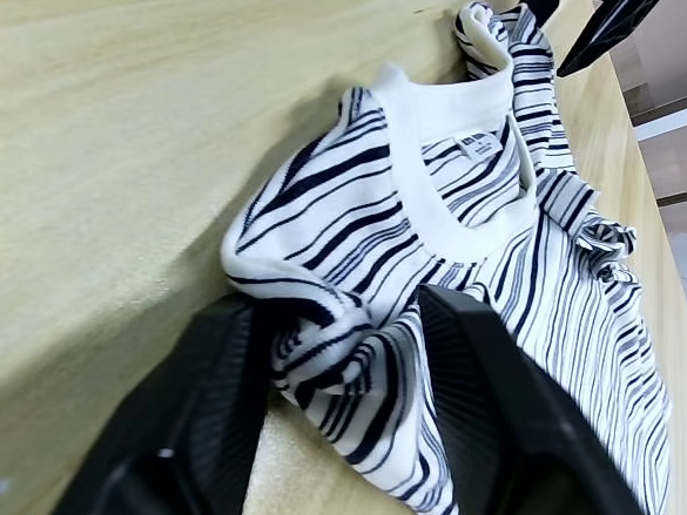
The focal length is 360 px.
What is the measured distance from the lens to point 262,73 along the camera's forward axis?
10.6cm

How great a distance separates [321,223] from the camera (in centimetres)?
9.8

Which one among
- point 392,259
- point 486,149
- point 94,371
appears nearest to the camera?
point 94,371

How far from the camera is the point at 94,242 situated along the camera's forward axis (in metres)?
0.072

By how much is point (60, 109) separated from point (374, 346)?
82 mm

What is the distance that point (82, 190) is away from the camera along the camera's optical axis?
0.072 meters

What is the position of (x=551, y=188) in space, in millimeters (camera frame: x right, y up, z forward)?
(126, 42, 214)

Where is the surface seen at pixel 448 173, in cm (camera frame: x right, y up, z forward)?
(4.4, 3.5, 15.0)

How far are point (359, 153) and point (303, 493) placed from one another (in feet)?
0.311

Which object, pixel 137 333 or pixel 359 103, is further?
pixel 359 103

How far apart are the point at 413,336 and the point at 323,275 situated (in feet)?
0.098

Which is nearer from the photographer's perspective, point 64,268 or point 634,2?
point 64,268

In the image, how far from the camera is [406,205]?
121 millimetres

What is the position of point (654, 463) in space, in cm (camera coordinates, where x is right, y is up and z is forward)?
(22.2, -14.7, 23.9)

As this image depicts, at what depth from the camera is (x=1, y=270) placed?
0.063m

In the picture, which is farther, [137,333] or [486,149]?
[486,149]

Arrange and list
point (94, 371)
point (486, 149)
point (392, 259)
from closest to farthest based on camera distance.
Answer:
point (94, 371) < point (392, 259) < point (486, 149)

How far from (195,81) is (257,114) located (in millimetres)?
16

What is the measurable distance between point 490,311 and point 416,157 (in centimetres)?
7.1

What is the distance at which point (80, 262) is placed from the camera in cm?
7.0

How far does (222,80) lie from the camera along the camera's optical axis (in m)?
0.097

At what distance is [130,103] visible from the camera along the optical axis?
3.20 inches
